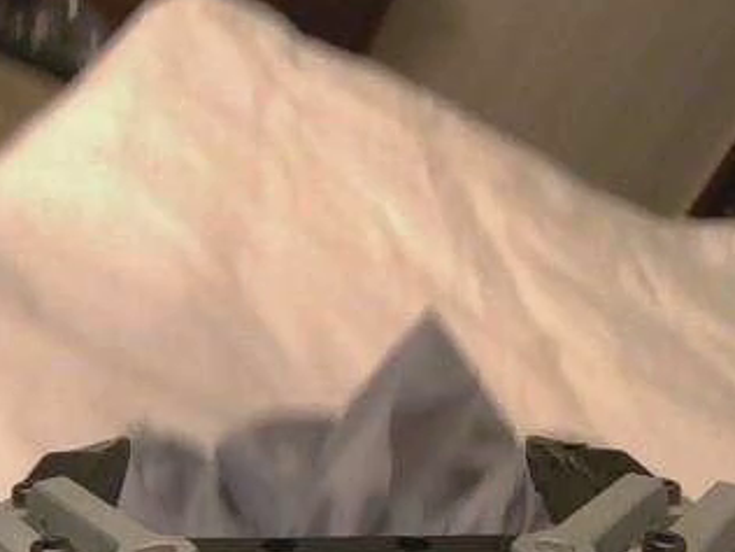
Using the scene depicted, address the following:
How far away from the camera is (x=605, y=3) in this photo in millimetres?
3620

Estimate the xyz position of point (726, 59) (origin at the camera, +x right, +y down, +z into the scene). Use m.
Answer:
(1.417, -0.862, 3.751)

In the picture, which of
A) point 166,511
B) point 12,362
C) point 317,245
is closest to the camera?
point 166,511

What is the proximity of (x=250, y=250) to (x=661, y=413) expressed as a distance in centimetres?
40.3

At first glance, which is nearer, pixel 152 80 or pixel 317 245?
pixel 317 245

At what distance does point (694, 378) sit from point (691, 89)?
3066mm

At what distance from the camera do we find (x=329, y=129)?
1.209m

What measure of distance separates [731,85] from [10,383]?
3.811 m

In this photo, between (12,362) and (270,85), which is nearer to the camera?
(12,362)

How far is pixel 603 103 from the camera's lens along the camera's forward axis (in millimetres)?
3791

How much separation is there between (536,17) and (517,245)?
2.701 meters

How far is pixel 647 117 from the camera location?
3829 mm

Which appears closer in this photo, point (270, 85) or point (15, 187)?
point (15, 187)

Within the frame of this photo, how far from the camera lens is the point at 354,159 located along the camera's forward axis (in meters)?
1.128

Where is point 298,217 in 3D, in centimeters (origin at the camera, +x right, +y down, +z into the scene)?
(-6.4, -5.3, 83.6)

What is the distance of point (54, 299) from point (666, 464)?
1.676 ft

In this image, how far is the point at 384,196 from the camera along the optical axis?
1029mm

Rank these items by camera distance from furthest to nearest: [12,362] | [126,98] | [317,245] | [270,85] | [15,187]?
[270,85]
[126,98]
[317,245]
[15,187]
[12,362]

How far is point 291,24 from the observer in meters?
3.036

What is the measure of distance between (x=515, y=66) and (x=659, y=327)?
2729 millimetres

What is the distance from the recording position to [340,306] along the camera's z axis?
2.310 ft

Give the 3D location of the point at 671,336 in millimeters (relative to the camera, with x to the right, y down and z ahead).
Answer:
(360, 71, 1136)

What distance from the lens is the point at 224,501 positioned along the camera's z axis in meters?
0.405
